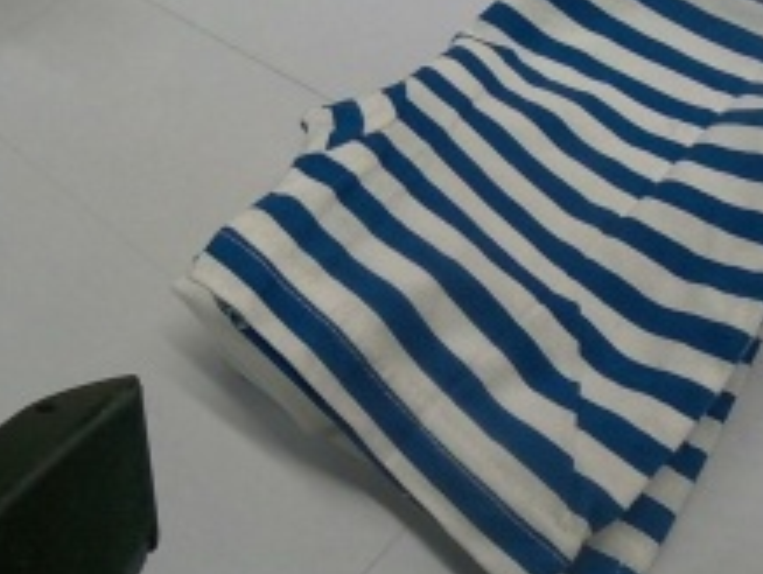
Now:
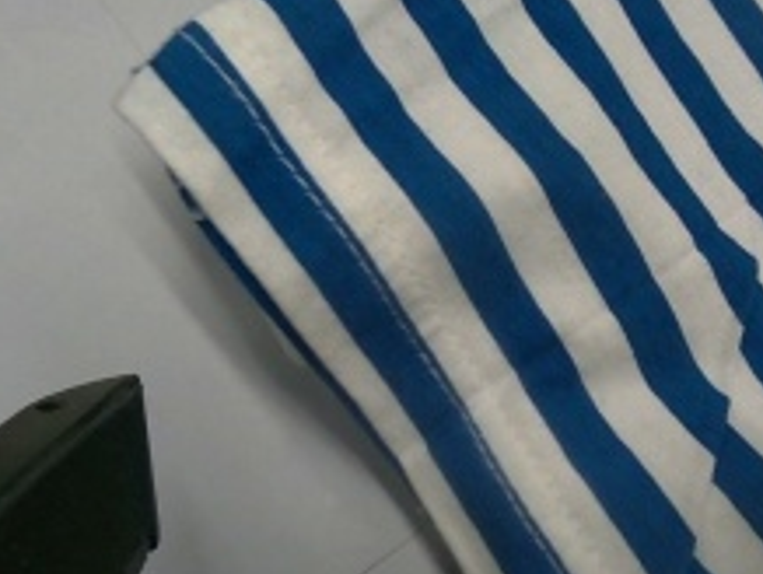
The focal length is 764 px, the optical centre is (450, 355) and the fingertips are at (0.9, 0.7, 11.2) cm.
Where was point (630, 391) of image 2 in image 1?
[517, 390]
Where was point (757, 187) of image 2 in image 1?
[571, 265]
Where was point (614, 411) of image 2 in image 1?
[510, 403]
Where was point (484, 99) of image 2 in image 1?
[395, 243]
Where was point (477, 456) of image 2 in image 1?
[433, 448]
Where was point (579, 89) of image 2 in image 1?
[449, 229]
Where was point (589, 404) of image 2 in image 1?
[494, 402]
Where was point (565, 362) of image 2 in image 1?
[474, 381]
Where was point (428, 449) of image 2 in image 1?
[402, 453]
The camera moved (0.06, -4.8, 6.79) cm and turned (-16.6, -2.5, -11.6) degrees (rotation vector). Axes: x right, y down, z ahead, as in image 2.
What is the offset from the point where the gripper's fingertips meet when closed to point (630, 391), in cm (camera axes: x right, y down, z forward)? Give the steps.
Same point in image 1: (517, 390)
Lens distortion: small
Corrected for the turn = (517, 390) rotated by (16.6, 2.5, 11.6) degrees = (567, 183)
Disparity in y = 183 − 391 = -208 px
Pixels from centre = 183 − 355 = -172 px
Depth = (focal length × move down − pixels from centre × move ahead) ÷ disparity = (764 × (-4.8) − (-172) × 6.79) ÷ (-208) = (-3667.2 − (-1167.88)) ÷ (-208) = -2499.32 ÷ (-208) = 12.0 cm
Right of the camera = (x − centre x) × depth ÷ focal length = (630 − 450) × 12.0 ÷ 764 = 2.8 cm
Down from the camera = (y − centre y) × depth ÷ focal length = (391 − 355) × 12.0 ÷ 764 = 0.6 cm
Offset = (right, down, depth) − fingertips = (2.8, 0.6, 12.0) − (0.9, 0.7, 11.2) = (1.9, -0.1, 0.8) cm
Would the fingertips close on that exact spot? maybe
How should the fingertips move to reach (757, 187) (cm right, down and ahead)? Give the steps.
Same point in image 1: (571, 265)
Lens distortion: small
Corrected for the turn = (571, 265) rotated by (16.6, 2.5, 11.6) degrees = (657, 59)
Disparity in y = 59 − 187 = -128 px
Pixels from centre = 59 − 355 = -296 px
Depth = (focal length × move down − pixels from centre × move ahead) ÷ disparity = (764 × (-4.8) − (-296) × 6.79) ÷ (-128) = (-3667.2 − (-2009.84)) ÷ (-128) = -1657.36 ÷ (-128) = 12.9 cm
Right of the camera = (x − centre x) × depth ÷ focal length = (757 − 450) × 12.9 ÷ 764 = 5.2 cm
Down from the camera = (y − centre y) × depth ÷ focal length = (187 − 355) × 12.9 ÷ 764 = -2.8 cm
Offset = (right, down, depth) − fingertips = (5.2, -2.8, 12.9) − (0.9, 0.7, 11.2) = (4.3, -3.5, 1.7) cm
Would the fingertips close on that exact spot? no
